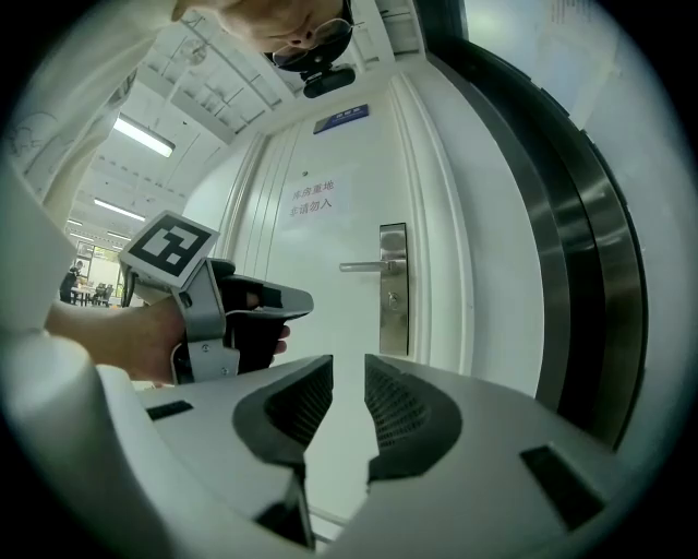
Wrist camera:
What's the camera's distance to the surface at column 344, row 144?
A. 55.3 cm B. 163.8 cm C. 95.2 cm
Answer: A.
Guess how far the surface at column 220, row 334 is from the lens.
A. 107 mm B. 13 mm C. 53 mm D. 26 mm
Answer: A.
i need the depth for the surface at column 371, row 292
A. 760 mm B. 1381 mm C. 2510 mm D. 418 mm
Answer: D.
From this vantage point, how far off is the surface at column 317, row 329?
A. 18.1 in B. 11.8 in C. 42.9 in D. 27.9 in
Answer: A.
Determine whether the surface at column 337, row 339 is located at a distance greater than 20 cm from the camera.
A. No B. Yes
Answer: B.
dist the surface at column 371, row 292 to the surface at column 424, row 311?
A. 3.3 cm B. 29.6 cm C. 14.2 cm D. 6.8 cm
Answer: C.
